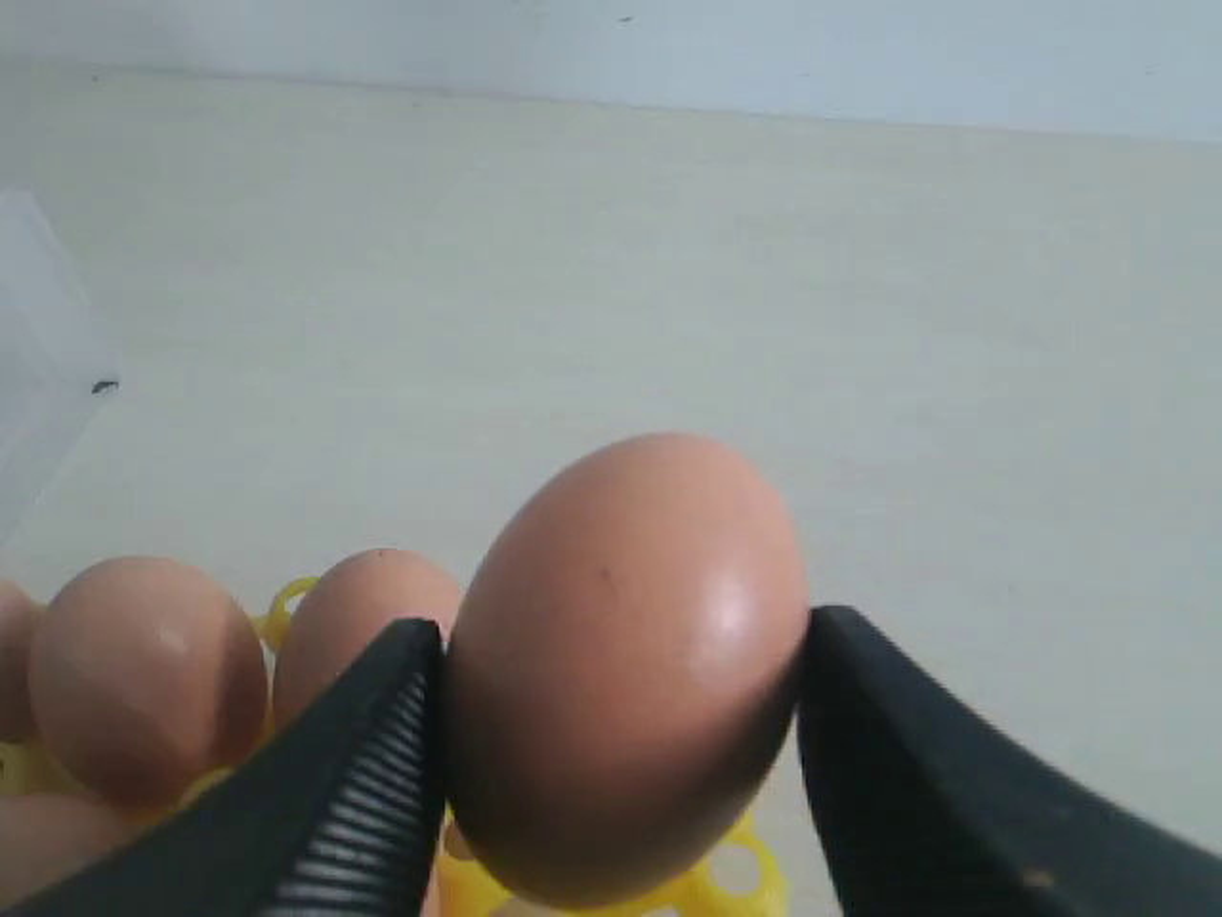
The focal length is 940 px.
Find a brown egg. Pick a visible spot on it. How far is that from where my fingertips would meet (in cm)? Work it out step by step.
Where the fingertips would meet: at (619, 686), depth: about 12.0 cm
Brown egg: at (146, 658), depth: about 17.9 cm
Ahead = object depth - fingertip depth = 17.9 - 12.0 = 5.9 cm
Right of the fingertips: about -8.9 cm
Down from the fingertips: about 1.1 cm
Straight-line distance = sqrt(ahead^2 + right^2 + down^2) = sqrt(5.9^2 + (-8.9)^2 + 1.1^2) = 10.7 cm
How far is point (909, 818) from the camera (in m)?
0.083
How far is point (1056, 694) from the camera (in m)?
0.245
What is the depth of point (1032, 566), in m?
0.273
